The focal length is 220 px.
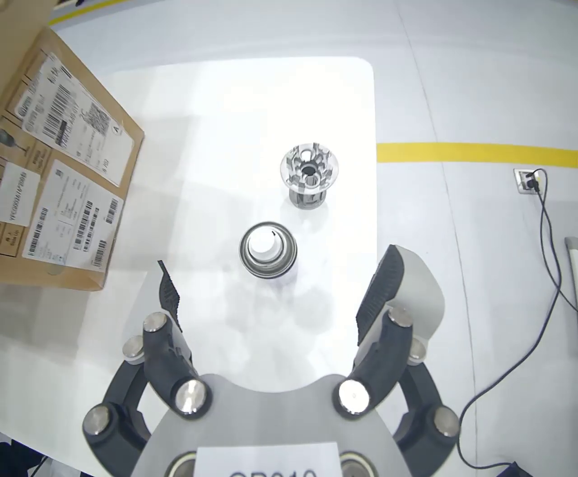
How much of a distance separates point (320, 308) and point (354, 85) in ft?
1.053

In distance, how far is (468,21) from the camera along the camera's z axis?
1210 mm

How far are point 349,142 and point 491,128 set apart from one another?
119.1 cm

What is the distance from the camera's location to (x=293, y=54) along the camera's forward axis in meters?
1.203

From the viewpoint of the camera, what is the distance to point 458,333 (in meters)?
0.720

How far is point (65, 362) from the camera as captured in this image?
0.240m

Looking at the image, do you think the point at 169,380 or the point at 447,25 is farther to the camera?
the point at 447,25

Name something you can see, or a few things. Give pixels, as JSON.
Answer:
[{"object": "can", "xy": [267, 250]}]

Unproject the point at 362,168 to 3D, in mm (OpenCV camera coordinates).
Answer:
(97, -84, 283)

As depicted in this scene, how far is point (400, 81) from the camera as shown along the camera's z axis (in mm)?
1095

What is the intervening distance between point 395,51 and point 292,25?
639mm

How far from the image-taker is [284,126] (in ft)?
1.014

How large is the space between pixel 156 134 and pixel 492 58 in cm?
180.1

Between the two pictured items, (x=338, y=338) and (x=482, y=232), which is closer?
(x=338, y=338)

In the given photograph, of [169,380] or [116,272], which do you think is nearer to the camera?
[169,380]

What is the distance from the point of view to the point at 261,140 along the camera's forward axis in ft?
1.002

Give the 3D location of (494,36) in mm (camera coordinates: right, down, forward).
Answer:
(1265, -1213, 1165)

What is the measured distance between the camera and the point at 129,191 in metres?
0.297
